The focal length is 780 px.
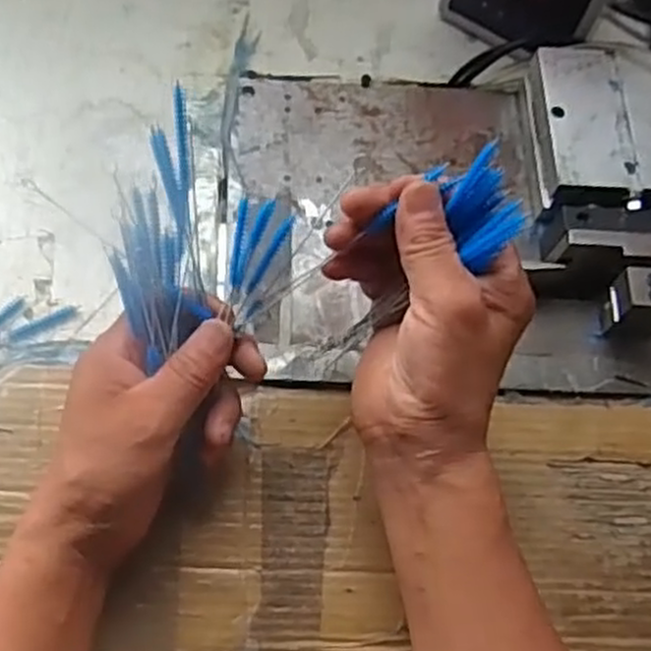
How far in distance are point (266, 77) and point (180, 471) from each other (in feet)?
0.97

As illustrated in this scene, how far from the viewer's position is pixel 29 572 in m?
0.34

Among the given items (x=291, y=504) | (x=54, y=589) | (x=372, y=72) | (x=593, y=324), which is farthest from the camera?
(x=372, y=72)

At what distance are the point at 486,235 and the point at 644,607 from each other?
0.23 metres

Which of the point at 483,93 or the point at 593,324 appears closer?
the point at 593,324

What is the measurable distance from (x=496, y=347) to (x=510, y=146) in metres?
0.25

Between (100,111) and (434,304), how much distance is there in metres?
0.32

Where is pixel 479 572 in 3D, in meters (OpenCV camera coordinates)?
(0.068, 0.112, 0.350)

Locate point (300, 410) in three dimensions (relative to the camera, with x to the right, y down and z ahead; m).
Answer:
(-0.016, 0.052, 0.460)

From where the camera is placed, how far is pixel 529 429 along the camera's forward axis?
0.47m

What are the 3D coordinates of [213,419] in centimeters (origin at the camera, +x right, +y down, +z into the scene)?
(-5.8, 4.9, 39.2)

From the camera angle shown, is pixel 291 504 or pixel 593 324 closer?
pixel 291 504

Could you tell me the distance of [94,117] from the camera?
0.55 metres

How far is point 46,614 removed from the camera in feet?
1.12

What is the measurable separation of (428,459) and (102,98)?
14.17 inches

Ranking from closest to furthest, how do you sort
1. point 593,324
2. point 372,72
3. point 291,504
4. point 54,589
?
point 54,589 < point 291,504 < point 593,324 < point 372,72

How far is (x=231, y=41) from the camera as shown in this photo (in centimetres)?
58.5

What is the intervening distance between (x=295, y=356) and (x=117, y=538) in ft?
0.50

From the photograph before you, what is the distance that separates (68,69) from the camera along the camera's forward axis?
22.11 inches

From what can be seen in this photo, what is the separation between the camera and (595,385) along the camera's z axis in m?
0.48

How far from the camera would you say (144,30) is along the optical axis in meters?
0.58

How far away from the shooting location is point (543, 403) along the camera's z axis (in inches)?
18.95
